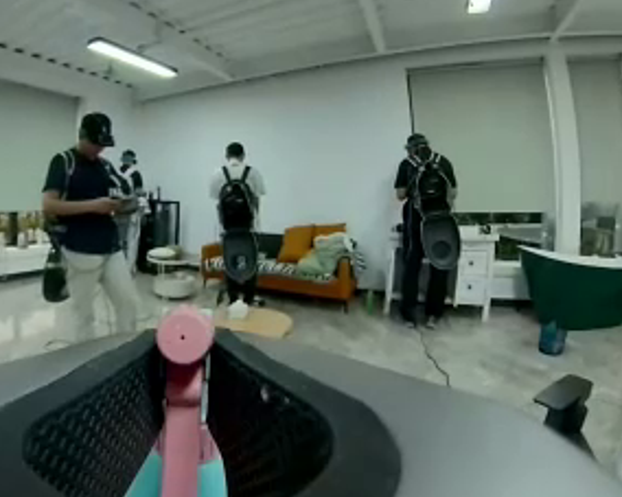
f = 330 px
Question: Estimate how far from the lens the spot at column 31, row 29 is. [feet] No need to be exact. Number only.
Answer: 6

Question: Please compute the straight-line distance between the spot at column 14, row 198 and the spot at column 182, row 298. [feet] No need to be exact. Number only.
Answer: 8

Question: Please tell me the depth of the spot at column 182, row 298 as seen from the camera. [feet] No need to be exact. Number only.
Answer: 11

Question: Say the depth of the spot at column 40, row 121. [feet] No need to be exact. Number only.
Answer: 10

Question: What is the distance between the spot at column 377, row 259 and the spot at column 31, row 29, measured point to point (feet)? No need to be exact. Number only.
Answer: 15

Question: Find the distance between the spot at column 14, row 198 and the camera. [feet] No need to be exact. Number only.
Answer: 9

Question: How far from the camera would you say the spot at column 333, row 22 is (feet)? No need to be exact. Number only.
Answer: 10

